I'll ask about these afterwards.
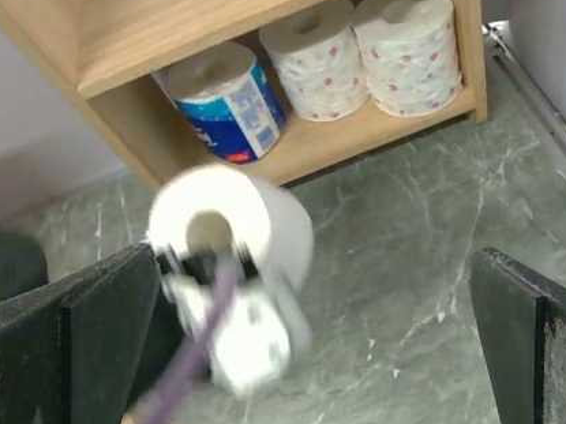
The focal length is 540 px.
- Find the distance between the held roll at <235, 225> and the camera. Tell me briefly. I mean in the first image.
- About 409 mm.
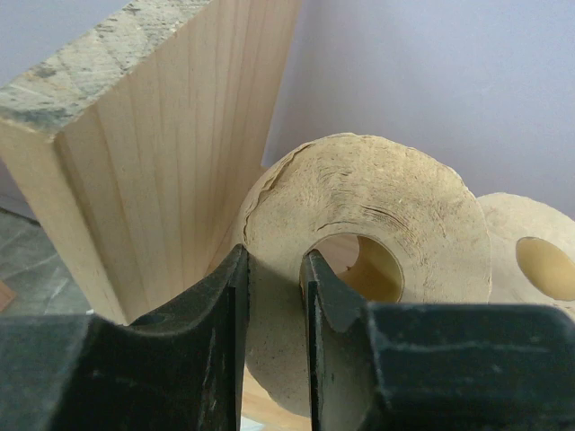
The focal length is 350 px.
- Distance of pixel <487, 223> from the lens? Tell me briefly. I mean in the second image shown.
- Somewhere near 210 mm.
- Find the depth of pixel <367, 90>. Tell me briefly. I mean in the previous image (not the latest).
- 655 mm.
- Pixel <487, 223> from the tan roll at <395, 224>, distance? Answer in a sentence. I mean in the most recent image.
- They're about 108 mm apart.
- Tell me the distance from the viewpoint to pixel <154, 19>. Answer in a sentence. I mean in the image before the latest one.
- That's 522 mm.
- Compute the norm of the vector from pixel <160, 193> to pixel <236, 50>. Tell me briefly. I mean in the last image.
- About 63 mm apart.
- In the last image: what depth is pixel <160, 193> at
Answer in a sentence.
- I'd estimate 116 mm.
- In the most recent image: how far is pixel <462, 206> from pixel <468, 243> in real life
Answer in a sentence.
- The distance is about 15 mm.
